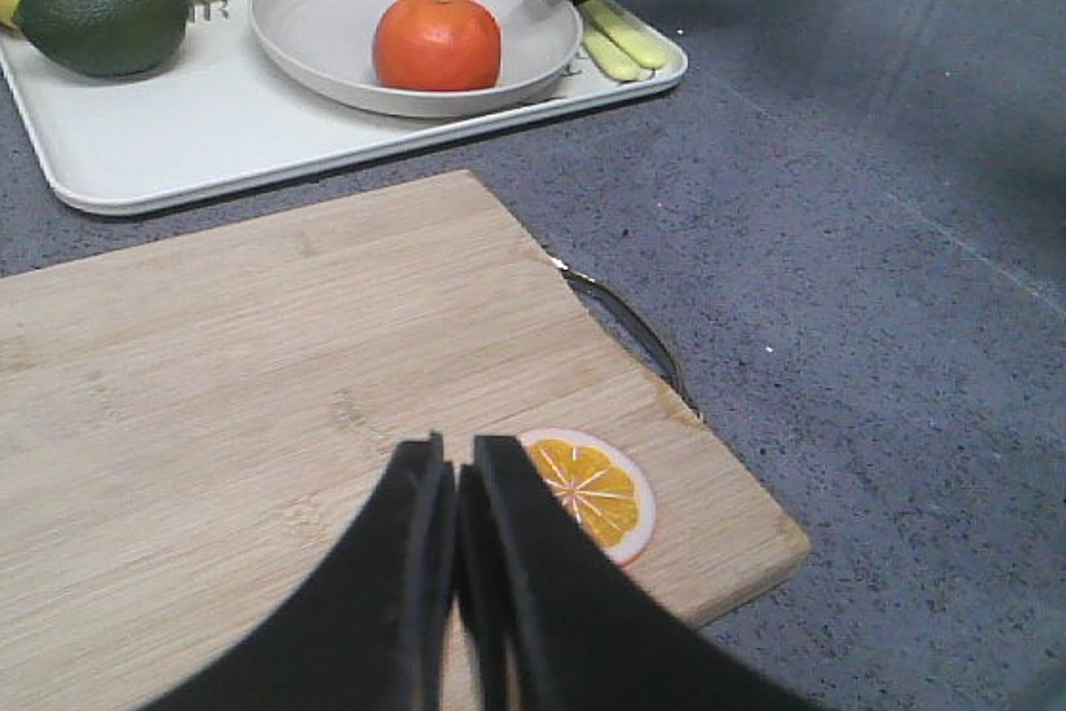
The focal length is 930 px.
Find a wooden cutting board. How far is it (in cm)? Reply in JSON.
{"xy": [104, 453], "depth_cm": 31.7}
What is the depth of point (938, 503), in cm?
35.2
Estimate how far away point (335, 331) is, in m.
0.37
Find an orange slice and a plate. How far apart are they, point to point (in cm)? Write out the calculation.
Orange slice: pixel (596, 482), depth: about 32.0 cm
Plate: pixel (316, 10), depth: about 60.9 cm
Difference in the image plane: about 28.1 cm
Depth difference = 60.9 - 32.0 = 28.9 cm
Straight-line distance = sqrt(difference in the image plane^2 + depth difference^2) = sqrt(28.1^2 + 28.9^2) = 40.3 cm
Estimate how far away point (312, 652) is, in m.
0.07
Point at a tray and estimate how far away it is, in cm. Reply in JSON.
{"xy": [214, 125], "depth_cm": 49.6}
